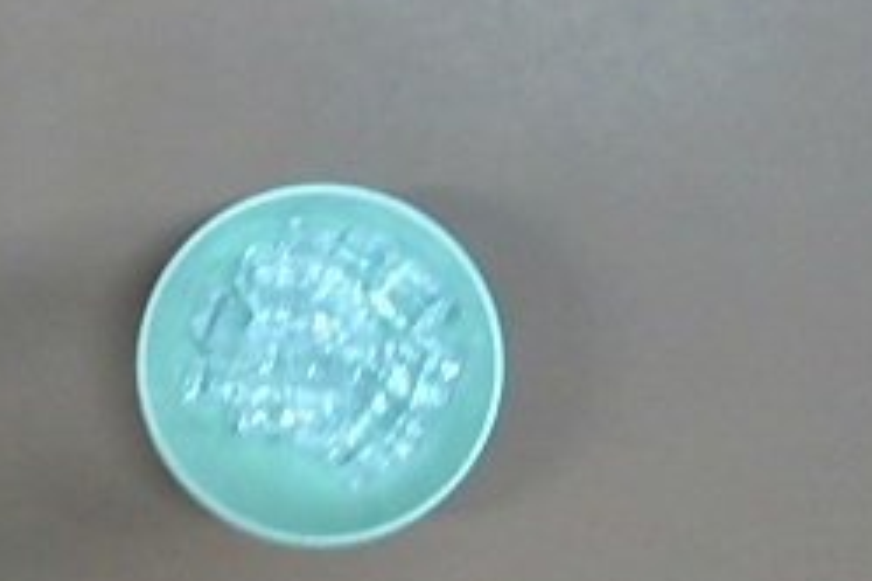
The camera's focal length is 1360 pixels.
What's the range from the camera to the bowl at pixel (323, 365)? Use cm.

About 53.2 cm.

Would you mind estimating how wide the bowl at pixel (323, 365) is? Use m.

Looks like 0.139 m.

